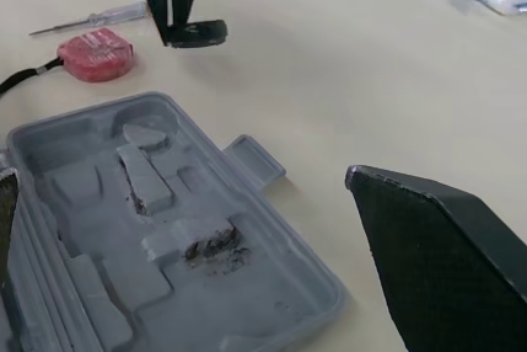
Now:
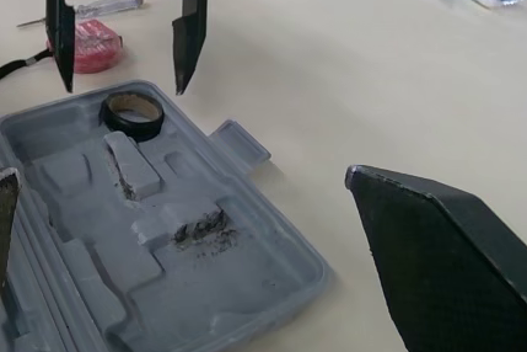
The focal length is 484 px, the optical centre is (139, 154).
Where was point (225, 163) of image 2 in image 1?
[237, 177]
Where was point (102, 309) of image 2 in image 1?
[108, 328]
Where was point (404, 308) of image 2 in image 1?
on the gripper
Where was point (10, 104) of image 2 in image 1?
[22, 114]
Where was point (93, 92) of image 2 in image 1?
[107, 104]
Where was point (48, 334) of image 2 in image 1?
out of view
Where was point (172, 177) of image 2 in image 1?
[184, 192]
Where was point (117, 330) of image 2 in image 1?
[123, 350]
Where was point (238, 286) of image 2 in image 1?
[250, 306]
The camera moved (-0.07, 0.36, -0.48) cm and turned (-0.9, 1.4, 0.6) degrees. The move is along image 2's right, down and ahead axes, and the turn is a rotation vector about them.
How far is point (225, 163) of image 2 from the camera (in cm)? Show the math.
In image 1: (237, 177)
Lens distortion: small
Without the rotation = (237, 177) rotated by (0.9, -1.4, -0.6) degrees = (225, 168)
Disparity in y = 168 − 163 = 5 px, too small to triangulate
Estimated depth ≈ 28.9 cm
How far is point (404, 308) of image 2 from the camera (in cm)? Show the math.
In image 1: it moves with the camera, so can't triangulate
Estimated depth ≈ 8.1 cm
